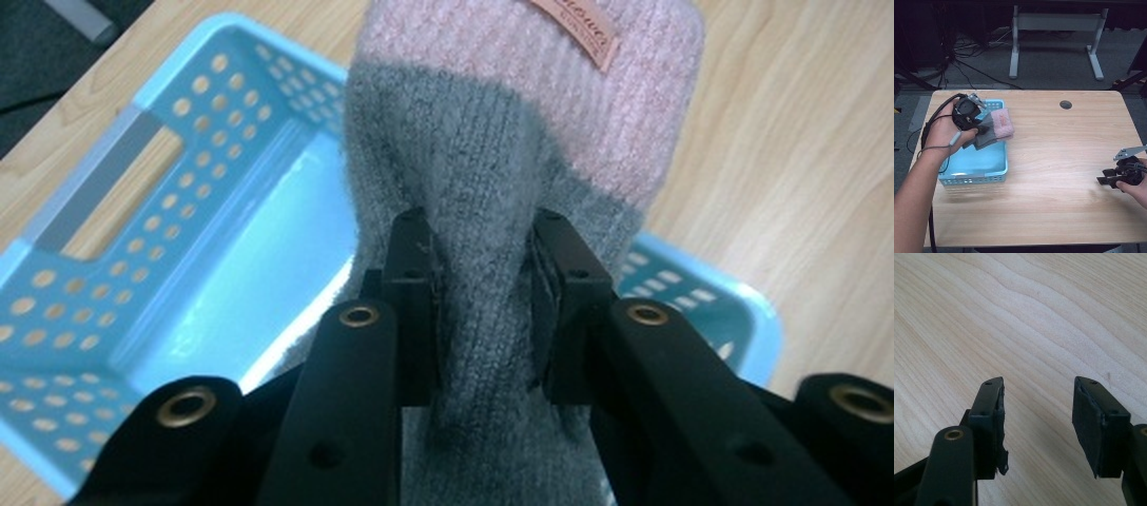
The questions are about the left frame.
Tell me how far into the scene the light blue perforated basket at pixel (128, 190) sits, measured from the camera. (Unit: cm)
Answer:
29.9 centimetres.
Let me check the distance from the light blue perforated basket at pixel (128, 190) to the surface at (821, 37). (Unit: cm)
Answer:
45.8 centimetres.
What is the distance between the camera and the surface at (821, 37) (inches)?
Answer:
11.4 inches.
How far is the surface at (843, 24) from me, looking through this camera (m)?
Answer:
0.290 metres.
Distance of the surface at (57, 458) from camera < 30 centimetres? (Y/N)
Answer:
Y.
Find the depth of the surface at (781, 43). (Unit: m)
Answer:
0.290 metres.
